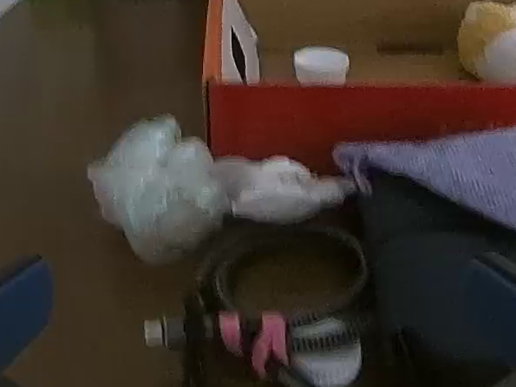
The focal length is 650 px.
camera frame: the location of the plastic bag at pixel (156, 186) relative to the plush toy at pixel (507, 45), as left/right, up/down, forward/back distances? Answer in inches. 8.8 inches left, then 3.0 inches down, then 6.4 inches back
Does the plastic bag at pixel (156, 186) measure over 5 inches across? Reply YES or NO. NO
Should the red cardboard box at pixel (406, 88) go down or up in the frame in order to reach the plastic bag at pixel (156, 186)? Down
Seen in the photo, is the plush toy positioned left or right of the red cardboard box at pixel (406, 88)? Right
